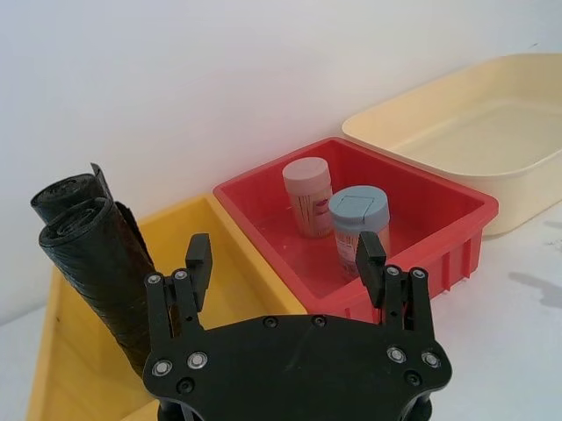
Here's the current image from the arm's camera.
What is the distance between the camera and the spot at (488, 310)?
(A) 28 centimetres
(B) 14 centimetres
(A)
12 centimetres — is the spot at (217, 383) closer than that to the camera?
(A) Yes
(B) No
(A)
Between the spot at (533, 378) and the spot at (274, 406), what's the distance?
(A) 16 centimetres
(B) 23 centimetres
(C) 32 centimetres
(B)
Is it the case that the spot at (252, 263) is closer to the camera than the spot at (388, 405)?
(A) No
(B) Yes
(A)
